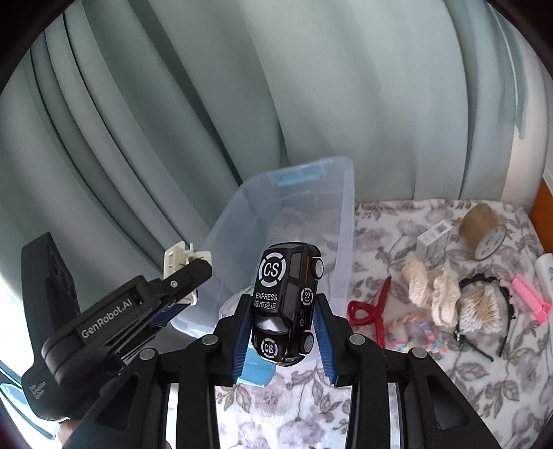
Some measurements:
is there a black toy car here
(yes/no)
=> Yes
